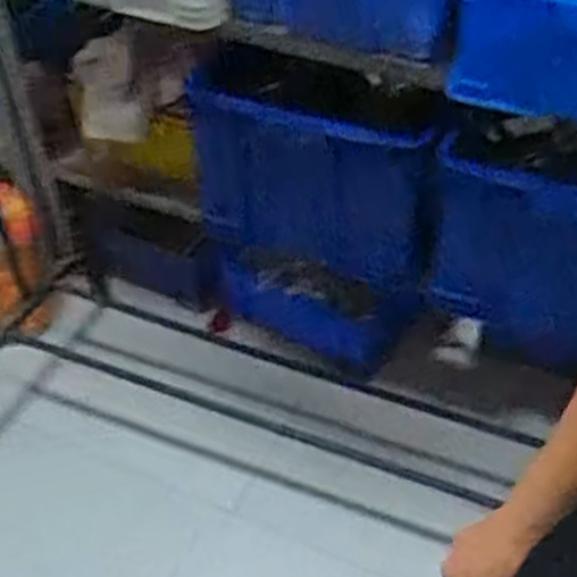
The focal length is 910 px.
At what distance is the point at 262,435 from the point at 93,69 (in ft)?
2.193

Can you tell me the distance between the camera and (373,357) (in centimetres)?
162.2

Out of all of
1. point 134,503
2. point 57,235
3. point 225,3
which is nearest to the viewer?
point 225,3

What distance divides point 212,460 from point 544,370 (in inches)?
24.51

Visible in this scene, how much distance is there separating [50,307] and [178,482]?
0.409 metres

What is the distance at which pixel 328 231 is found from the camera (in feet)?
4.715

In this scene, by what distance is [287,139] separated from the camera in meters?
1.285

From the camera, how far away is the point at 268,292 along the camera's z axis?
1.598 meters

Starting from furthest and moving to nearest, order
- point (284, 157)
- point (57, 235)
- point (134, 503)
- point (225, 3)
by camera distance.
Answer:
point (57, 235) → point (134, 503) → point (284, 157) → point (225, 3)

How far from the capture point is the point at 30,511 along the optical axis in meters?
1.492

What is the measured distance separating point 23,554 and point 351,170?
76.7cm

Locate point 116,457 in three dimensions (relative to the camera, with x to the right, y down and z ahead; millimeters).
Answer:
(-273, 269, 1502)

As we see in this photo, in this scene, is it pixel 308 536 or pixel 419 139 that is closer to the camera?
pixel 419 139

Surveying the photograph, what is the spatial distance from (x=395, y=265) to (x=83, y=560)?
660mm

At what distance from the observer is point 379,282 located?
153.3cm

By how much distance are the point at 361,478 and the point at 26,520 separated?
52.9 cm

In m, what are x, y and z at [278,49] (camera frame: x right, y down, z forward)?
(-0.013, -0.319, 1.207)

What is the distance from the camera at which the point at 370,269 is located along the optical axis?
1.506 m

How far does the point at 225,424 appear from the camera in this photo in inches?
56.18

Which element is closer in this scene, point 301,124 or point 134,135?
point 301,124

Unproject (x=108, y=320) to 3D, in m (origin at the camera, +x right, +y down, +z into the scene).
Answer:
(-0.317, 0.056, 1.654)

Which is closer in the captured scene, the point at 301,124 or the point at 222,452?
the point at 301,124

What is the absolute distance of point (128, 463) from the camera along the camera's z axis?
1491mm
